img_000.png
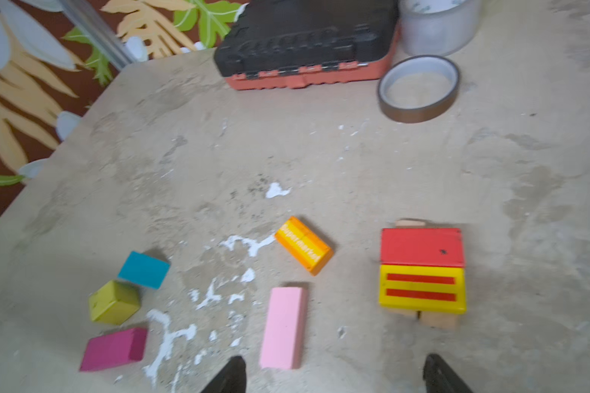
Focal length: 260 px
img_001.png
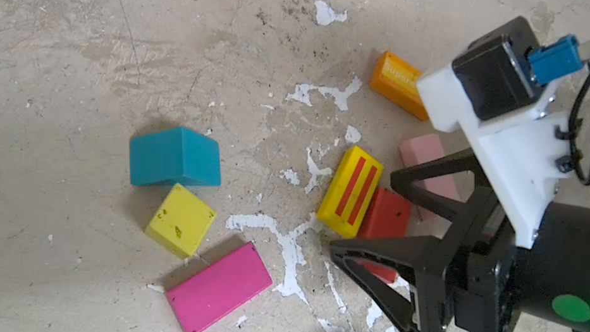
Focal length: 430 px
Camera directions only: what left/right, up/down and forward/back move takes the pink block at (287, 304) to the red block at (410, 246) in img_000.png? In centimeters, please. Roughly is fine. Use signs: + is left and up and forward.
-10, 5, -2
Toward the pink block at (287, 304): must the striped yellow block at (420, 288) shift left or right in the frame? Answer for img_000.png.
left
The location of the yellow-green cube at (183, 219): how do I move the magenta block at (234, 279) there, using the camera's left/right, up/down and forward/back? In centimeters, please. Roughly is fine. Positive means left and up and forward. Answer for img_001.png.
3, 4, -2
